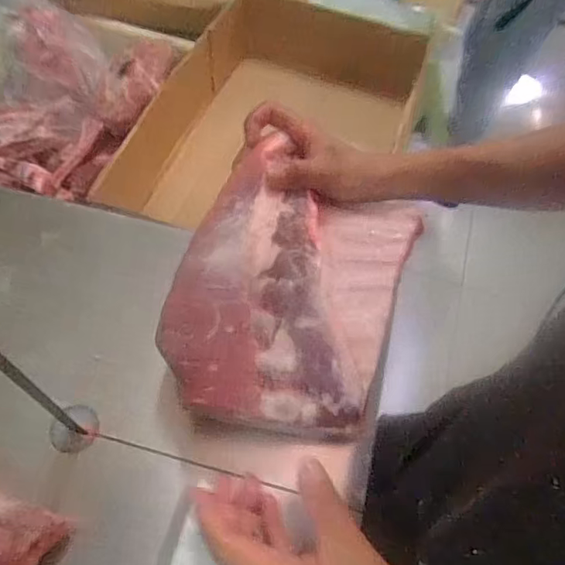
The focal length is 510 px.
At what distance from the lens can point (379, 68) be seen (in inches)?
45.42

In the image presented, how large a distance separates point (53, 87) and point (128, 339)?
64.3cm

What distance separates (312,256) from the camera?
1.299ft

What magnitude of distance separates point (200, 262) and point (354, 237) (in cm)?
14.5

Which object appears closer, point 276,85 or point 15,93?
point 15,93

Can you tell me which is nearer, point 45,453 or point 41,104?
point 45,453

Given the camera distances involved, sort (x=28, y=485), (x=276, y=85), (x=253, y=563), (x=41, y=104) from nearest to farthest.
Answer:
1. (x=253, y=563)
2. (x=28, y=485)
3. (x=41, y=104)
4. (x=276, y=85)

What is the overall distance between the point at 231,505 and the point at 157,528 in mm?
57

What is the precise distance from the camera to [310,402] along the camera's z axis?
0.35 m

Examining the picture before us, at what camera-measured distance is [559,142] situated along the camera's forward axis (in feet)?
1.51

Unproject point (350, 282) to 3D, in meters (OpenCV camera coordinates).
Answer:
(0.055, 0.000, 0.409)

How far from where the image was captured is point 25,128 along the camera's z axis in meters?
0.80

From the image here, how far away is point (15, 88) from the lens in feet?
2.81

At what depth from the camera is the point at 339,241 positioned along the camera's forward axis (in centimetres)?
43.7

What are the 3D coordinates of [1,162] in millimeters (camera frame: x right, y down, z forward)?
(-423, -181, 761)

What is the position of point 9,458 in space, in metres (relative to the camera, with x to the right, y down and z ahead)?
(-0.192, 0.124, 0.356)

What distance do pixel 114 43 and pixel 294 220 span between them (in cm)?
85.9

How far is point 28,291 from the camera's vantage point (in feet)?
1.41

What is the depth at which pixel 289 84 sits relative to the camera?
1138mm

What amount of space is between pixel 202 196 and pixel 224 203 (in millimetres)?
587

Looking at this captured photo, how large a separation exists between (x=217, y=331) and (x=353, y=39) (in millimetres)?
925

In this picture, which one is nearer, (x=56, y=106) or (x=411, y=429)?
(x=411, y=429)

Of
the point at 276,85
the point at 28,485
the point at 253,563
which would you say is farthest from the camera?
the point at 276,85
